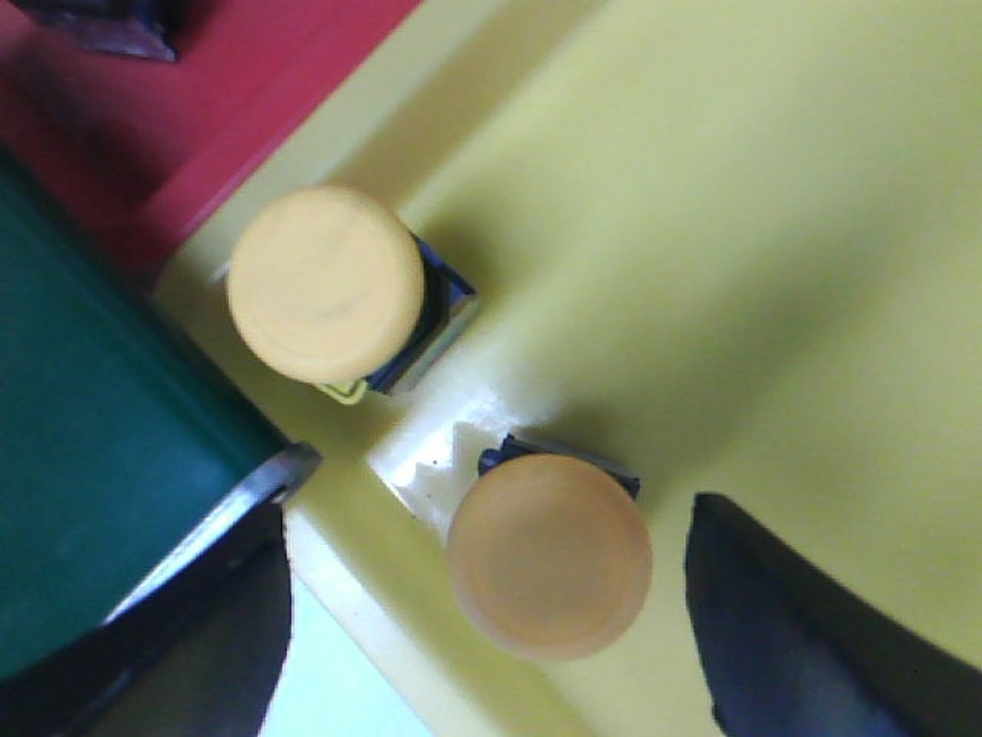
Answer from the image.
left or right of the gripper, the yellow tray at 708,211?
right
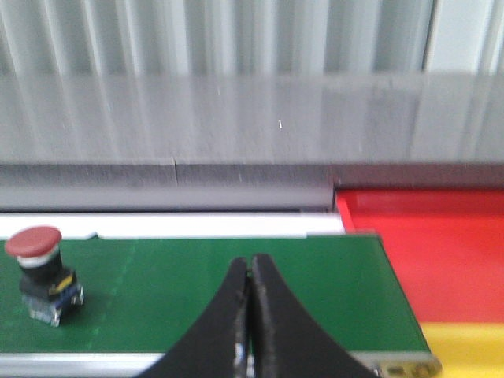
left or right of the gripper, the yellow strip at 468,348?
right
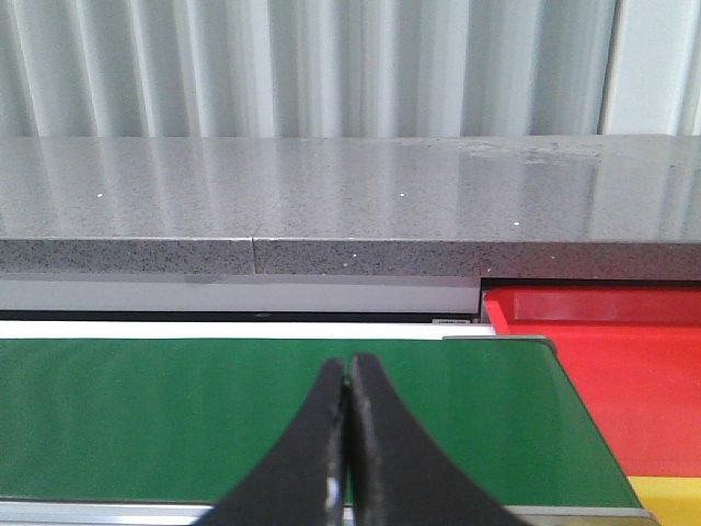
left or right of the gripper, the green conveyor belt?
left
